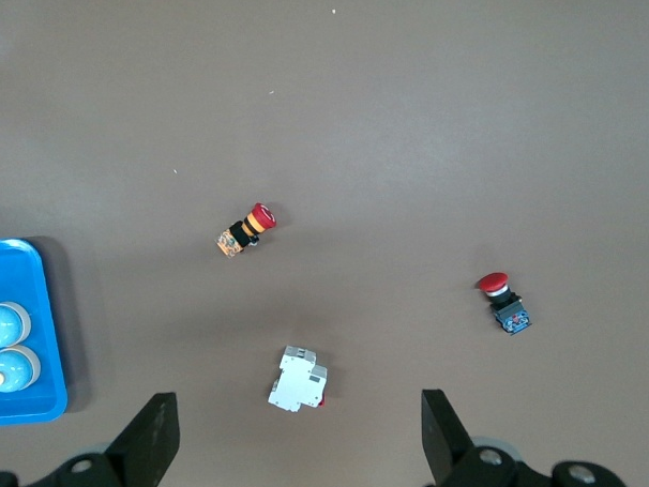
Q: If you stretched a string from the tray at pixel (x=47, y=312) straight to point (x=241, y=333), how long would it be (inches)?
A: 10.4
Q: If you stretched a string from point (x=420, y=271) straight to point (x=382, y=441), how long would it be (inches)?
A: 10.1
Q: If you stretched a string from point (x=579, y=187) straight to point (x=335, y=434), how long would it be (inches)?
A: 18.8
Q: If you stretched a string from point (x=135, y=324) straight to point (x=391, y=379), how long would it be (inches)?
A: 14.7
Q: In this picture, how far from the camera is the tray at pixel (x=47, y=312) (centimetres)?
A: 56.2
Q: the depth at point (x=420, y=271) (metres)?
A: 0.562
